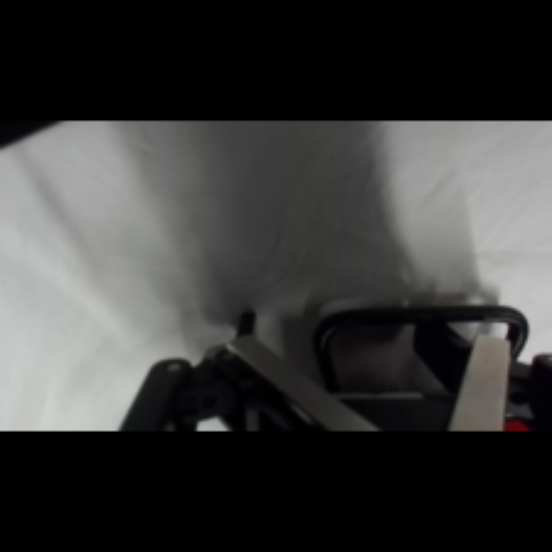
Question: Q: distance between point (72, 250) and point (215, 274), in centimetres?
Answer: Approx. 6.5 cm

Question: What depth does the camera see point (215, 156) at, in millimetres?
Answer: Approx. 126 mm

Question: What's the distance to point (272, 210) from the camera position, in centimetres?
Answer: Approx. 13.5 cm

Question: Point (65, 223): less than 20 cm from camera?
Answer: Yes

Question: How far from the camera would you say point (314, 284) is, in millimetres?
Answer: Approx. 149 mm

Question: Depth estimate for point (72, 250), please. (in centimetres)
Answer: Approx. 13.7 cm

